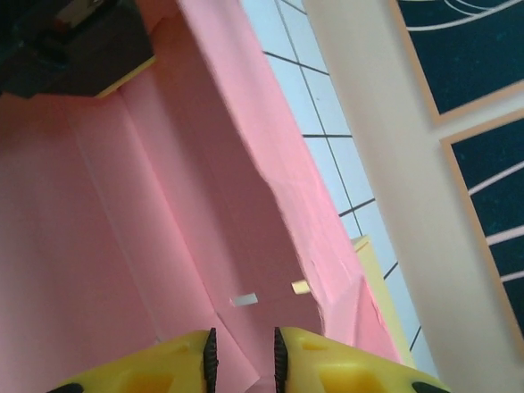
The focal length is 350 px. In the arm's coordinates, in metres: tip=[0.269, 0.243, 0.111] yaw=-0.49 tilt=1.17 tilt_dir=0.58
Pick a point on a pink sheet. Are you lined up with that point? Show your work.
Pink sheet: pixel (114, 218)
Spot straight below the gripper: (72, 369)
Error right in the image ≈ 0.006 m
Error up in the image ≈ 0.076 m
Image right, in the arm's axes = (cos(yaw), sin(yaw)) = (cos(-0.49), sin(-0.49)) = (0.882, -0.471)
Image up, in the arm's axes = (-sin(yaw), cos(yaw)) = (0.471, 0.882)
Move = error right * image right + error up * image up = 0.006 * (0.882, -0.471) + 0.076 * (0.471, 0.882) = (0.041, 0.064) m
Target = tip + move = (0.269, 0.243) + (0.041, 0.064) = (0.310, 0.307) m
Length of the move = sqrt(0.041^2 + 0.064^2) = 0.076 m
Lined up (within 0.02 m)? 0.076 >= 0.02, so no
